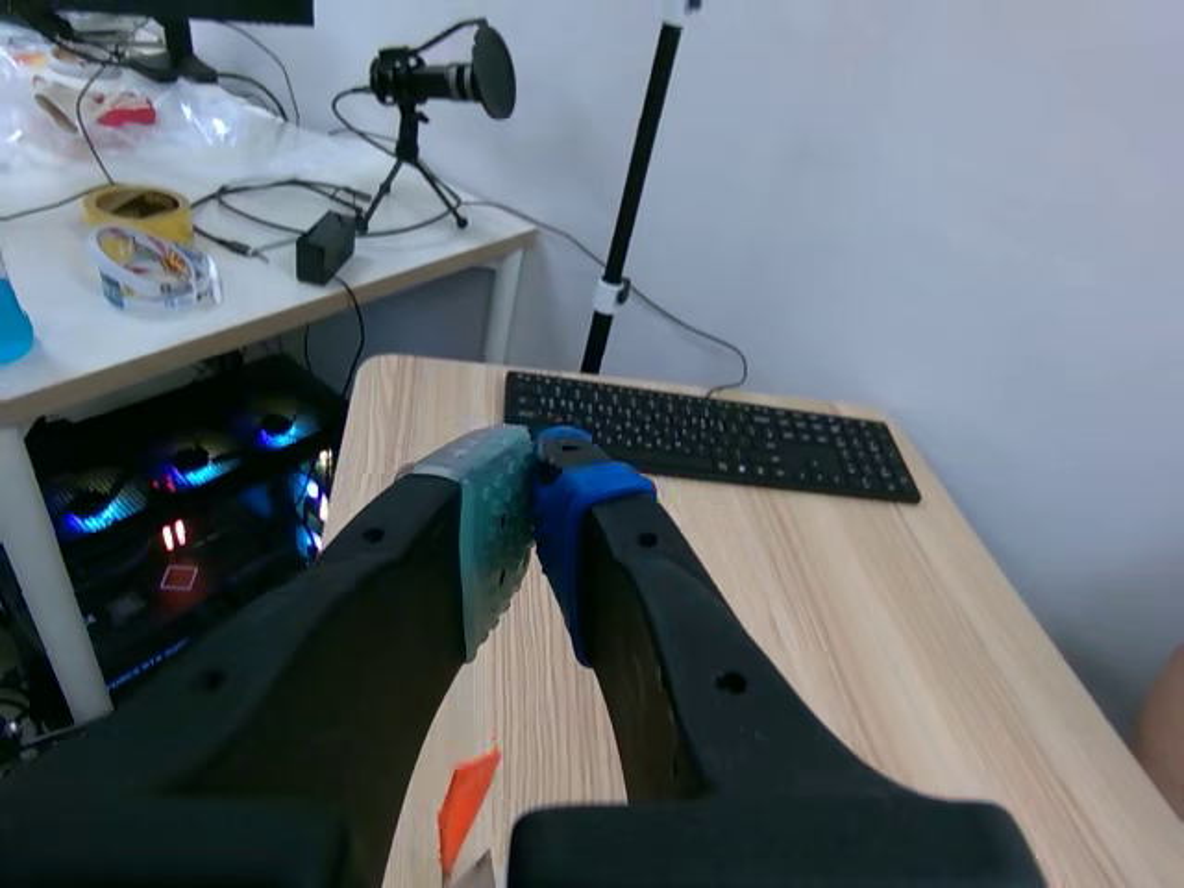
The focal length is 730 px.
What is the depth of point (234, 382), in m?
1.00
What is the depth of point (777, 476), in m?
0.68
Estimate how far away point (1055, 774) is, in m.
0.50
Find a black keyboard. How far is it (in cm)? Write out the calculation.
Location: (713, 435)
Edges: (506, 409), (907, 468)
Size in pixels = √((907 - 506)² + (468 - 409)²) = 405 px
Physical size ≈ 40.5 cm
Depth = focal length × physical size / size in pixels = 730 × 40.5 / 405 = 73.0 cm
